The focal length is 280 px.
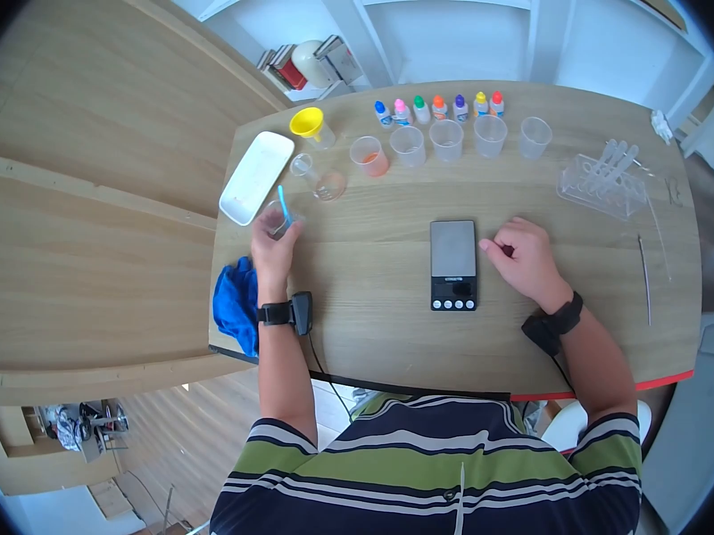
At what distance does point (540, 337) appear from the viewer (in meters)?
0.33

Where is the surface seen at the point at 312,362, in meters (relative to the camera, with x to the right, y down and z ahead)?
(-0.078, 0.168, 0.458)

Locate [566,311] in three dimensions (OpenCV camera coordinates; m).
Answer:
(0.285, 0.059, 0.290)

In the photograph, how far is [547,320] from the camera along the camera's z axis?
314 millimetres

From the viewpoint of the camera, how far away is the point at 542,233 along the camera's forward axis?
0.32 metres

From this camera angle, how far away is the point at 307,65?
1.15m

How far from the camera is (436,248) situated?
40.7cm

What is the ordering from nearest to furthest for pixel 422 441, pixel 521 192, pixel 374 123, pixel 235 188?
pixel 422 441, pixel 521 192, pixel 374 123, pixel 235 188

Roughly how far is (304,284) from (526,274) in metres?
0.37

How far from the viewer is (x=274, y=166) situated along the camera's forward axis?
0.54 metres

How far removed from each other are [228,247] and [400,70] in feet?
4.15

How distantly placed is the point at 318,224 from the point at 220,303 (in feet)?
0.85

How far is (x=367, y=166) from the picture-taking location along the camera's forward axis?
476mm

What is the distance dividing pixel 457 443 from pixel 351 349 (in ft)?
0.79

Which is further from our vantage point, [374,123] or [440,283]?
[374,123]

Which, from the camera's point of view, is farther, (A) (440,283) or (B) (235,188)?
(B) (235,188)

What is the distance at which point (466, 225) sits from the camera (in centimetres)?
39.1

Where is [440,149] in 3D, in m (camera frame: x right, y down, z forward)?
(0.145, -0.204, 0.428)

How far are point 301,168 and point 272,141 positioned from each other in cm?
22.4

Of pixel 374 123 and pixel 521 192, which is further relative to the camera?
pixel 374 123

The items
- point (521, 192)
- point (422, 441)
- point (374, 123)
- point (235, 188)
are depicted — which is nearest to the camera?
point (422, 441)

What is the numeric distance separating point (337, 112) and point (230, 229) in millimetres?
349

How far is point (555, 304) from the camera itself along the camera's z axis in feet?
0.98
